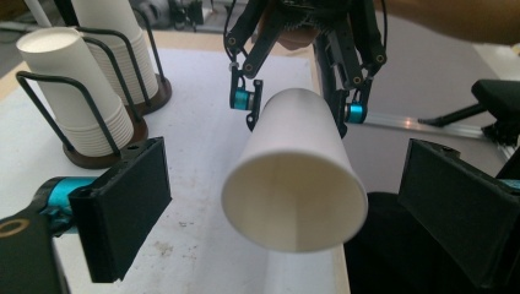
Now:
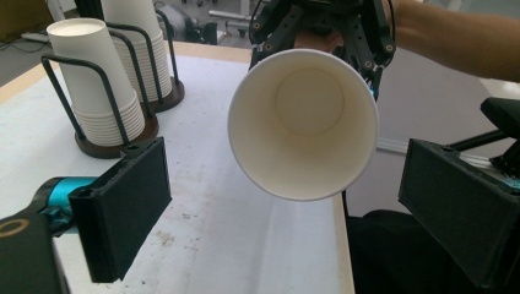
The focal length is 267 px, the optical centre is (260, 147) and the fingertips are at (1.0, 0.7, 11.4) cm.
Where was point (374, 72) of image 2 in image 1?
[364, 86]
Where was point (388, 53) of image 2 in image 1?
[378, 63]
